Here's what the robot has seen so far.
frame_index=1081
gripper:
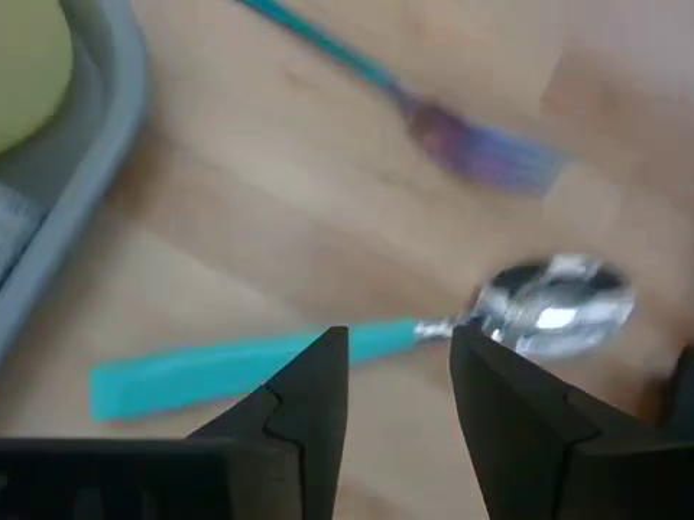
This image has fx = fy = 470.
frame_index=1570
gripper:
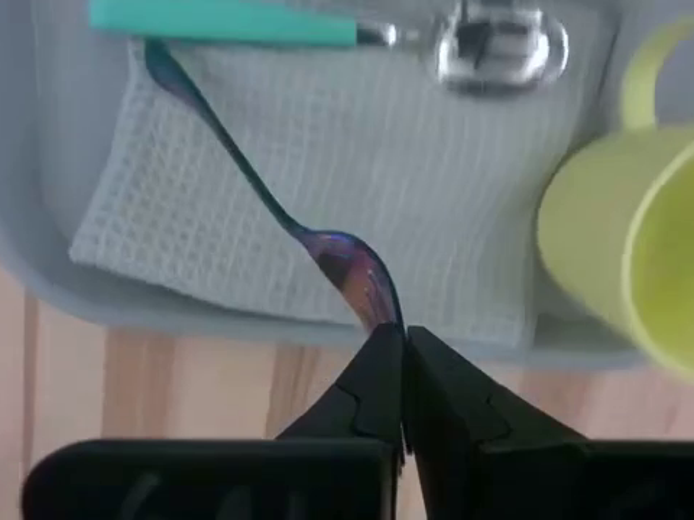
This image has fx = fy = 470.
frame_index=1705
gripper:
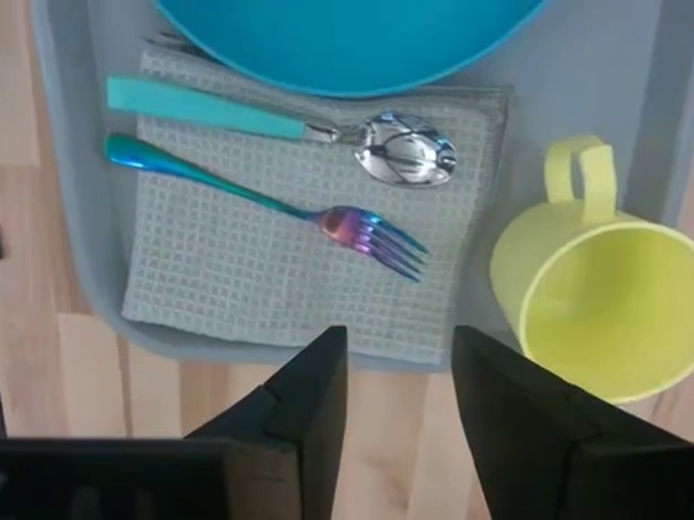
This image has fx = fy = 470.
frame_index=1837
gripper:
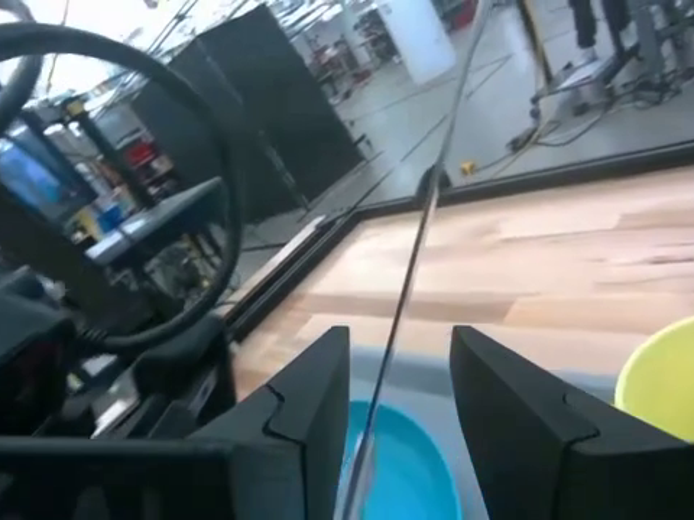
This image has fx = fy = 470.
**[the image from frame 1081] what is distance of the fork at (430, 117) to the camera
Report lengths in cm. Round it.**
about 21 cm

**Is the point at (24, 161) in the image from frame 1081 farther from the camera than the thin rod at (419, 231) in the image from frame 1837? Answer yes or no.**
no

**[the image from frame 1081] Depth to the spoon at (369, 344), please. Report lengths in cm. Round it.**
about 17 cm

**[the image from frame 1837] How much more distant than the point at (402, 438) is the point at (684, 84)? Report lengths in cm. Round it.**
about 235 cm

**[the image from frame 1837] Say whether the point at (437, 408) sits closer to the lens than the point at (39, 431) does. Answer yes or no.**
no

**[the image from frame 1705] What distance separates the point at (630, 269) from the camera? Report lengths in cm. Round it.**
about 22 cm

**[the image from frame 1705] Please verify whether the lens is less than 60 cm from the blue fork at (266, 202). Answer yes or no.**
yes

